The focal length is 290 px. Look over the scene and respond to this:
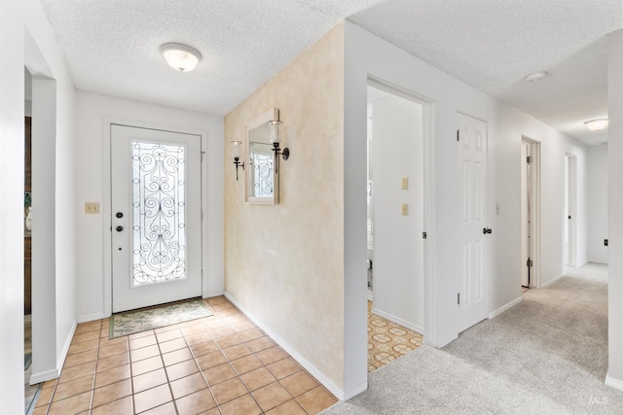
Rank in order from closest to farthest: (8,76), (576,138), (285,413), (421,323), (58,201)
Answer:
1. (8,76)
2. (285,413)
3. (58,201)
4. (421,323)
5. (576,138)

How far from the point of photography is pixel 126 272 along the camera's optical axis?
325 cm

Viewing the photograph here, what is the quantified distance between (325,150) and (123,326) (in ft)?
8.89

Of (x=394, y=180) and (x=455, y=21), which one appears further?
(x=394, y=180)

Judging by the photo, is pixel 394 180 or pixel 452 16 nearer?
pixel 452 16

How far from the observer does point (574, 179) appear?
5301mm

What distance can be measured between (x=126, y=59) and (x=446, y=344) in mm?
3549

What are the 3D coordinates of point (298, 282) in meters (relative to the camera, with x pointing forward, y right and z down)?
(2.27, -0.10, 0.59)

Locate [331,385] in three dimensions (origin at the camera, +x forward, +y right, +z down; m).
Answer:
(1.89, 0.13, 1.17)

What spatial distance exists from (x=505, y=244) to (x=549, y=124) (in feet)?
7.11

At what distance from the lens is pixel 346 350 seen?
5.97 feet

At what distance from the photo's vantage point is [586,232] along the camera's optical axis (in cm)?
576

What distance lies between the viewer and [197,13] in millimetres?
1747

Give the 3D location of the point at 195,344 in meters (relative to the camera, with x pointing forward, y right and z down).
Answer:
(2.53, -1.02, 1.20)

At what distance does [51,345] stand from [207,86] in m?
2.44

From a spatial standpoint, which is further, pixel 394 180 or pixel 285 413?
pixel 394 180

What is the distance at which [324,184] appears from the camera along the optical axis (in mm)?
1973

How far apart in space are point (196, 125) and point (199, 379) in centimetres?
283

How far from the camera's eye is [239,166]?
3287 mm

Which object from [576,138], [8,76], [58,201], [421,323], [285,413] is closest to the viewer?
[8,76]

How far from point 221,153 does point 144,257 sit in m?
1.56

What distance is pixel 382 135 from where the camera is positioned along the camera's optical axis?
3.07 metres

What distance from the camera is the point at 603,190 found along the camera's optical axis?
5.57 metres
